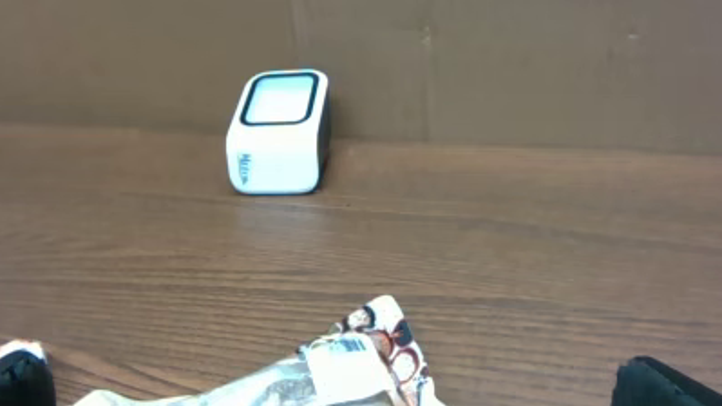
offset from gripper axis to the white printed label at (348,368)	0.5 cm to the right, then 15.3 cm down
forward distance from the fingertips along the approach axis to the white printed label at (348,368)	16.6 cm
